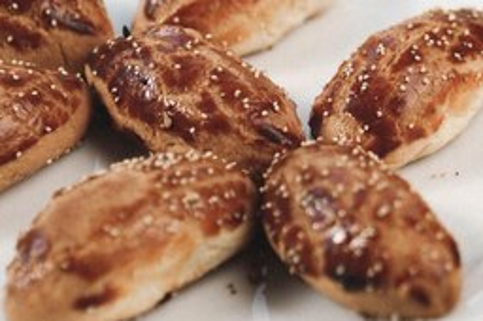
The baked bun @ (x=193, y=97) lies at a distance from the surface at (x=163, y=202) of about 6.5 cm.
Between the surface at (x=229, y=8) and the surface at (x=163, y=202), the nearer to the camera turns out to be the surface at (x=163, y=202).
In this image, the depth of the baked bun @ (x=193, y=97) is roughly 68.2 cm.
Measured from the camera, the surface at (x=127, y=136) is 69.2 cm away.
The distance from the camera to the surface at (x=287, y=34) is 76.7 cm.
